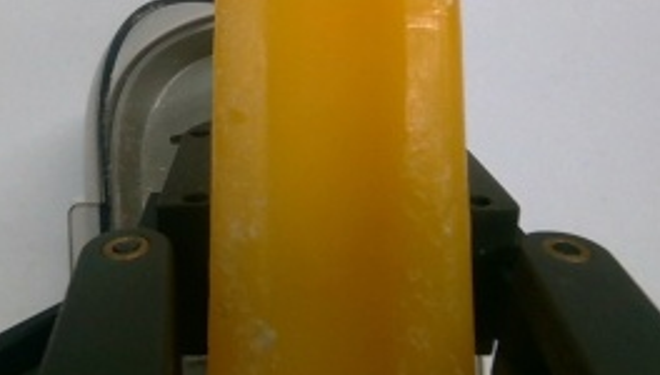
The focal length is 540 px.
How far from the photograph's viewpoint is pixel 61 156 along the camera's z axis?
0.162 metres

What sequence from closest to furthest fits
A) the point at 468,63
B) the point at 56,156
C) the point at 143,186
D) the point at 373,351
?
the point at 373,351 < the point at 143,186 < the point at 56,156 < the point at 468,63

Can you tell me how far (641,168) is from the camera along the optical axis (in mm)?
217

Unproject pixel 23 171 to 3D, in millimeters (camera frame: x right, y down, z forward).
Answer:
(-93, -5, 157)

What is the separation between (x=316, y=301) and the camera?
7.0cm

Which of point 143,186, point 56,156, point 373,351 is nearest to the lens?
point 373,351

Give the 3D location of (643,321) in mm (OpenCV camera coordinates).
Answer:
(36, 15, 66)

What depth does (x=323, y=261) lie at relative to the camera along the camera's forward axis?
0.232 feet

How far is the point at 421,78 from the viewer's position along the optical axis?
7.5 cm

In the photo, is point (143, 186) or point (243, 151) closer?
point (243, 151)

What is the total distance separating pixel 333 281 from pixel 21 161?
0.427ft

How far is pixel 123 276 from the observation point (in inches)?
2.73

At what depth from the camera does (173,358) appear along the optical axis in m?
0.060

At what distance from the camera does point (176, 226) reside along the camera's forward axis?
8.3 cm

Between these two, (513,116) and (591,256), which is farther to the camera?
(513,116)

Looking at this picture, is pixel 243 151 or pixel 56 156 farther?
pixel 56 156

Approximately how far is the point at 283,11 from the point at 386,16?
1.4 cm

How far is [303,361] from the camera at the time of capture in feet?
0.229

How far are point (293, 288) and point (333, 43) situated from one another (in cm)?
3.3

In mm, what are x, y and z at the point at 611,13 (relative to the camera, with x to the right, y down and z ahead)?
(114, -71, 230)

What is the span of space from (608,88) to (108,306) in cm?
21.5

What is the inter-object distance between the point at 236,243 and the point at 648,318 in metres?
0.050

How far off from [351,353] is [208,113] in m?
0.094
